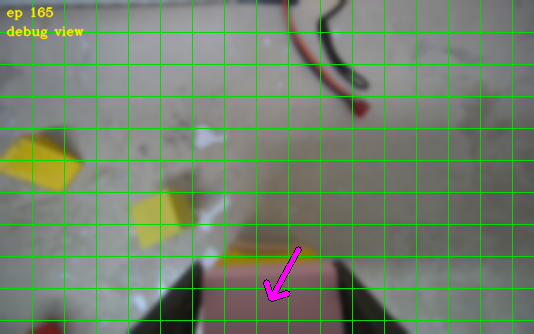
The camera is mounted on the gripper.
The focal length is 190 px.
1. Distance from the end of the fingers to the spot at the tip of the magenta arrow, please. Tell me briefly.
approx 0.6 inches
